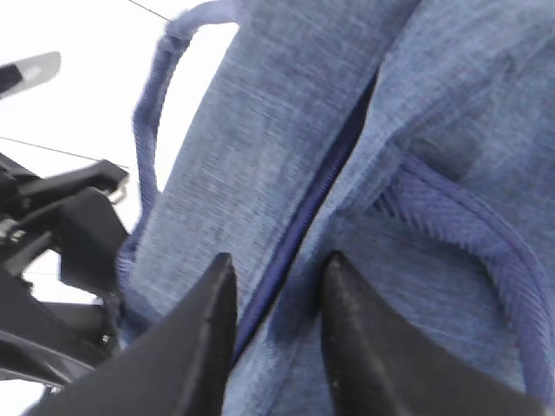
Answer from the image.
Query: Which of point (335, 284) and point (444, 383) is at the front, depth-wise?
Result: point (444, 383)
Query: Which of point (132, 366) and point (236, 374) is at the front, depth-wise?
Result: point (132, 366)
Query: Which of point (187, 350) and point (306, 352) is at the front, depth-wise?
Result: point (187, 350)
